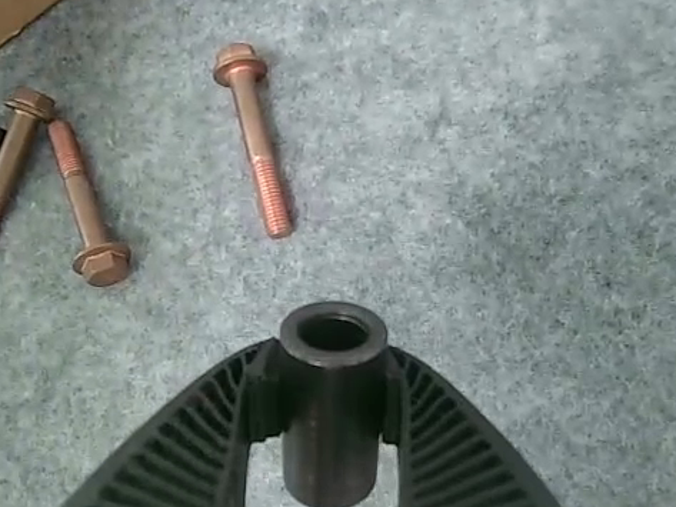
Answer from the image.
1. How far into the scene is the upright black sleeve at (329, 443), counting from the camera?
~120 millimeters
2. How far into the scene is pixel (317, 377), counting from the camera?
~113 millimeters
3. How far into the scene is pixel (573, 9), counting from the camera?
~227 millimeters
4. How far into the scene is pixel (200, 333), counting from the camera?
~239 millimeters
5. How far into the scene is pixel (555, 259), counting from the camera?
~211 millimeters
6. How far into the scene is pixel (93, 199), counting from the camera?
~255 millimeters
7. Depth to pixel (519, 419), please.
~203 millimeters
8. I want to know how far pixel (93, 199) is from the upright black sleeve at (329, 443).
~173 millimeters
